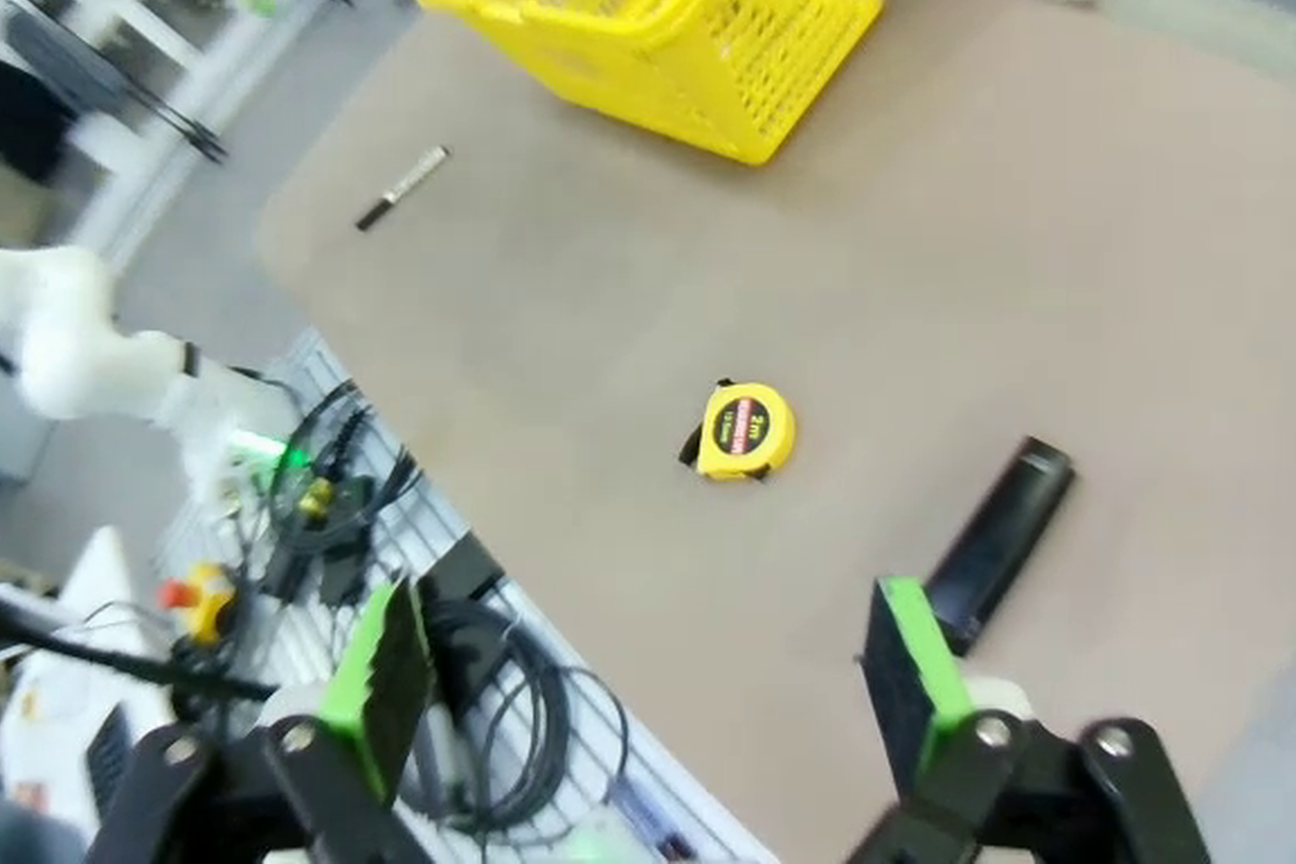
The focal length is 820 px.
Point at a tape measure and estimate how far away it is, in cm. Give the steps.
Position in the image: (741, 437)
Edge pixels: (722, 477), (770, 387)
Size in pixels = √((770 - 722)² + (477 - 387)²) = 102 px
Physical size ≈ 6.3 cm
Distance = focal length · physical size / size in pixels = 820 · 6.3 / 102 = 50.6 cm
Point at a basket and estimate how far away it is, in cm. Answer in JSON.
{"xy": [642, 25], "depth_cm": 45.7}
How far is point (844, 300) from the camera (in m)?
0.532
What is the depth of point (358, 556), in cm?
85.8
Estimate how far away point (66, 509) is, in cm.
325.8
